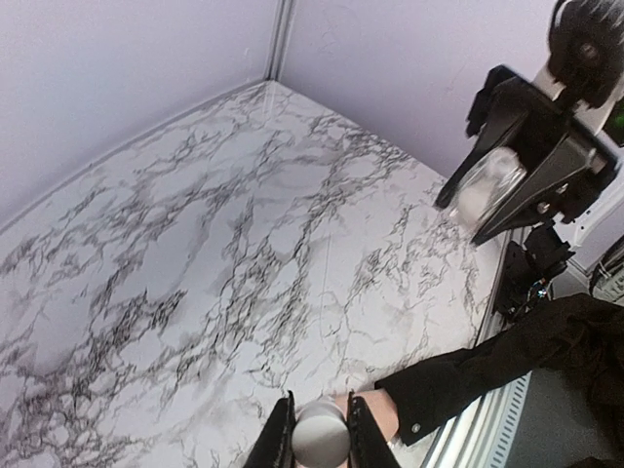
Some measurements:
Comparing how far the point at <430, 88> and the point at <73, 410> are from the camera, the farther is the point at <430, 88>.
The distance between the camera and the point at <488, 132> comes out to 15.4 cm.
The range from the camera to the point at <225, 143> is 60.5 cm.
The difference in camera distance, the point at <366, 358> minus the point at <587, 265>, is -23.7 cm.
